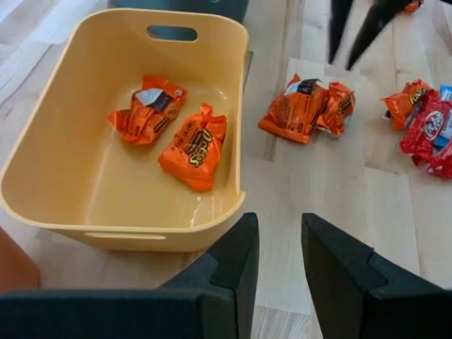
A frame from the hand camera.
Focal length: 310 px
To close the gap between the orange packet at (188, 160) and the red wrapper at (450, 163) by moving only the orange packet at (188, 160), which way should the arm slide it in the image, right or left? right
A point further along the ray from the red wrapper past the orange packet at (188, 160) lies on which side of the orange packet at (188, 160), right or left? left
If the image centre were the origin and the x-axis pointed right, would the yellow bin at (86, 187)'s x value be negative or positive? negative
